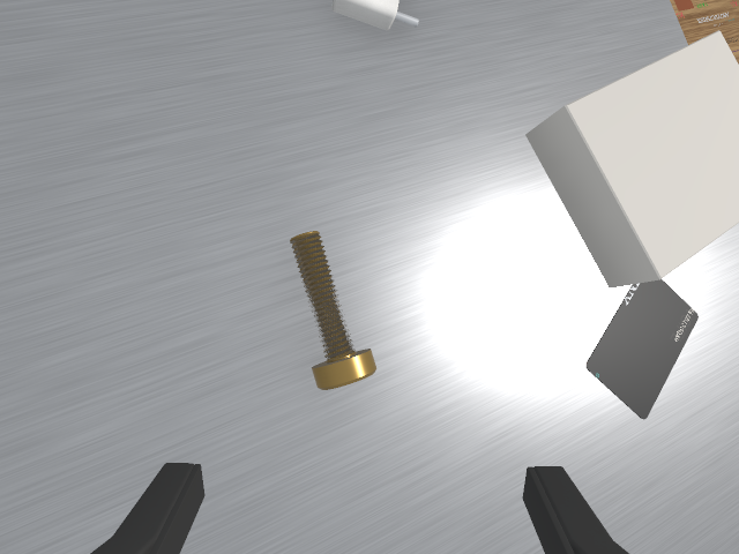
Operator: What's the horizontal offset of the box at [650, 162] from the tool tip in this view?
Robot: Right 166 millimeters
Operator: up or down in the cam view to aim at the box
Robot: Up
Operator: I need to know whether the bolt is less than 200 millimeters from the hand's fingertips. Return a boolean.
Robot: True
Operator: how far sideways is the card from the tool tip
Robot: Right 177 millimeters
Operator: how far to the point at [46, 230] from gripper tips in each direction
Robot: Left 147 millimeters / up 38 millimeters / forward 116 millimeters
